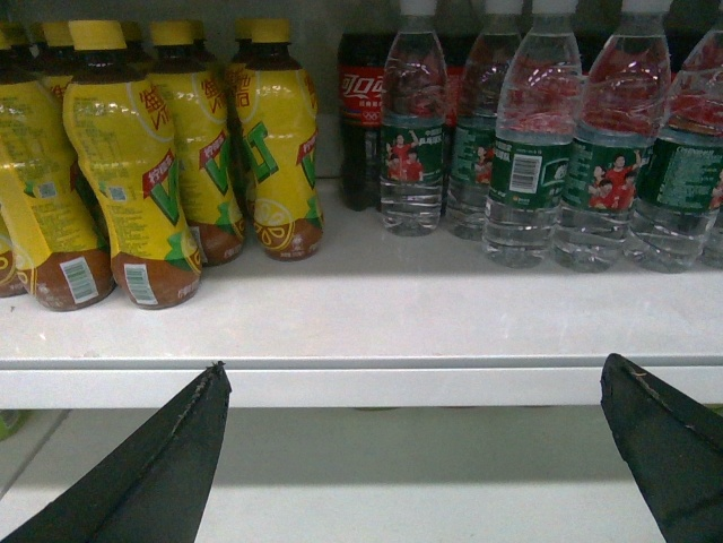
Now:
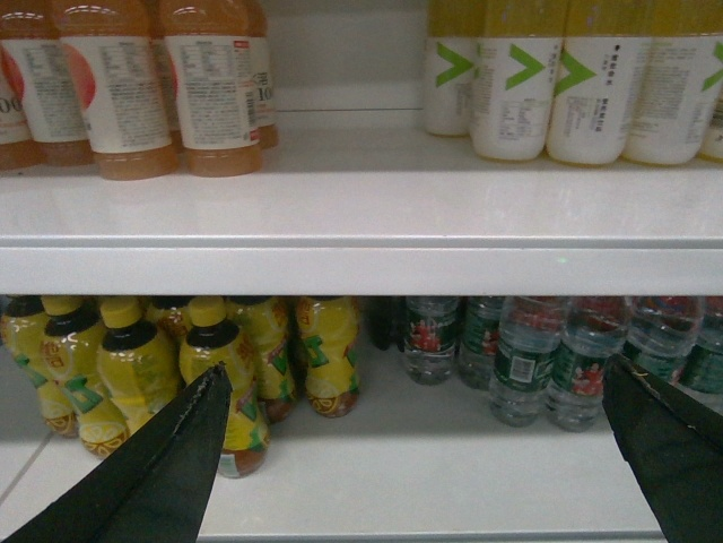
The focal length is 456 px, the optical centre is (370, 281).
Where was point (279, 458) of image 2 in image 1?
[215, 292]
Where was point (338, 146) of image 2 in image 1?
out of view
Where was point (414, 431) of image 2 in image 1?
[389, 272]
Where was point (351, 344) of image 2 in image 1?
[307, 146]
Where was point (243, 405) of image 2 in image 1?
[153, 188]
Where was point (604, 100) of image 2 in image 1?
out of view
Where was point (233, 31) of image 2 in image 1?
out of view
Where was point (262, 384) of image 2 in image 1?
[194, 199]
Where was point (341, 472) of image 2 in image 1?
[292, 305]
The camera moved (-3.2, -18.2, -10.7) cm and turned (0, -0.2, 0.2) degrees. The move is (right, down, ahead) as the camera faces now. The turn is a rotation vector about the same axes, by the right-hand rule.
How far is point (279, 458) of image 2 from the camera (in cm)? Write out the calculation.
In image 1: (215, 292)
Lens distortion: small
Without the rotation = (215, 292) rotated by (0, 0.2, -0.2) degrees = (217, 293)
Parallax in y = 293 − 458 = -165 px
Pixels from centre = 293 − 281 = 12 px
Depth = (focal length × move down − pixels from centre × move ahead) / parallax = (456 × (-18.2) − 12 × (-10.7)) / (-165) = (-8299.2 − (-128.4)) / (-165) = -8170.8 / (-165) = 49.5 cm
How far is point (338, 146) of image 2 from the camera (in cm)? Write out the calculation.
In image 1: out of view, so can't triangulate
Depth ≈ 47.1 cm
